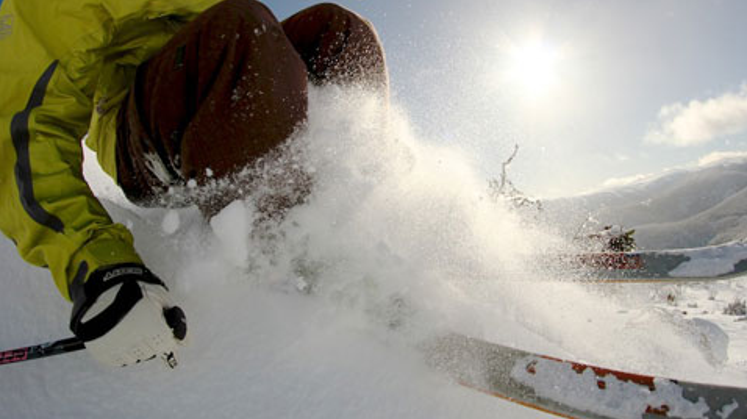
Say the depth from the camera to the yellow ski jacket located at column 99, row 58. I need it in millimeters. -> roughly 925 millimeters
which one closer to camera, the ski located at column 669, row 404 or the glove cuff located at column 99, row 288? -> the glove cuff
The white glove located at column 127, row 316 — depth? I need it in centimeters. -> roughly 65.7 centimeters
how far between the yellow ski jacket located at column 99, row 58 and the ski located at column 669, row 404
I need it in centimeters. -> roughly 115.8 centimeters
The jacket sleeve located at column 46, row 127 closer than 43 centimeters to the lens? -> no
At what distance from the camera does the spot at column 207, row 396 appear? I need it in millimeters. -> roughly 683 millimeters
